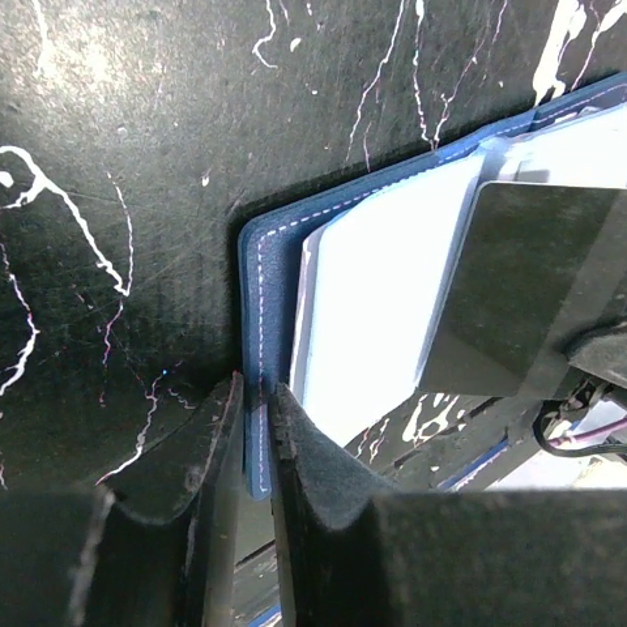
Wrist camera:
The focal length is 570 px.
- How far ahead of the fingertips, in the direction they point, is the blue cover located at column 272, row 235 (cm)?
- 0.8 centimetres
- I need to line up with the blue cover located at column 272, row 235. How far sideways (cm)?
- 0.5 centimetres to the right
